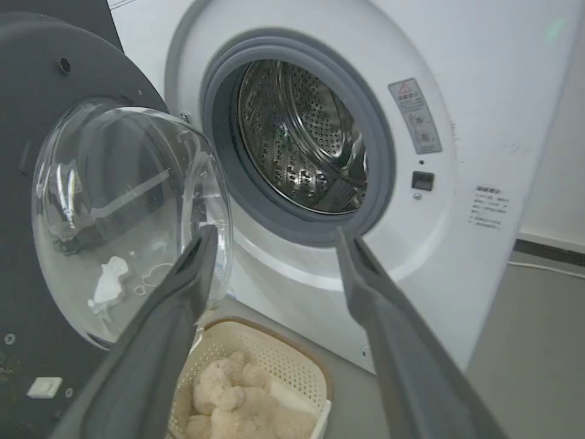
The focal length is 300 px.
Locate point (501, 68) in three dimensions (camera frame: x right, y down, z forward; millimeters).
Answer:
(161, -117, 236)

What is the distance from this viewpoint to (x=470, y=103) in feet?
0.855

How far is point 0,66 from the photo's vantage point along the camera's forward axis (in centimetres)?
19.7

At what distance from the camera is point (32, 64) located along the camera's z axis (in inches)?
8.76

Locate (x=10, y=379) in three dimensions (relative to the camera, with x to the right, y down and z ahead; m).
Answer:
(-0.196, 0.112, 0.187)

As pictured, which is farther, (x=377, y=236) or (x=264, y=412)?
(x=264, y=412)

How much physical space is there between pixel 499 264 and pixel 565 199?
1.915ft

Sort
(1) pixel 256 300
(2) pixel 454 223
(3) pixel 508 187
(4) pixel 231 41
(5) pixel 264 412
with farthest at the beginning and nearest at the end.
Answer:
(1) pixel 256 300
(5) pixel 264 412
(4) pixel 231 41
(2) pixel 454 223
(3) pixel 508 187

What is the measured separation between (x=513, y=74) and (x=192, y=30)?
1.293 feet

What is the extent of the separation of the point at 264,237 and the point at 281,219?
2.30 inches

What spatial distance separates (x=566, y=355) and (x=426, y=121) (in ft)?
2.140

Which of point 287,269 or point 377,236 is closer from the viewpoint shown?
point 377,236

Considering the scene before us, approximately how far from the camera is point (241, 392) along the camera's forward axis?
51.5 cm

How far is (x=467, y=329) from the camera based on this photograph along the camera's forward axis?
404 millimetres

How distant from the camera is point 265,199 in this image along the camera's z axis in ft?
1.918

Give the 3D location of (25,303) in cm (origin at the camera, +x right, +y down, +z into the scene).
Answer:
(-20.0, 6.3, 20.5)

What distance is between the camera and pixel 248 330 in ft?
2.025

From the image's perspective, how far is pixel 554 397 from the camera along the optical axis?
0.567 metres

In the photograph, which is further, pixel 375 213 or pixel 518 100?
pixel 375 213

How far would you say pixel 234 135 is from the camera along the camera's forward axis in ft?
1.825

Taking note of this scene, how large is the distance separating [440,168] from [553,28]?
0.471ft

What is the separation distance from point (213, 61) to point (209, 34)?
0.117 feet

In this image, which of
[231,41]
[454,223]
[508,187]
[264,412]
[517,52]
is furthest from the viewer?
[264,412]
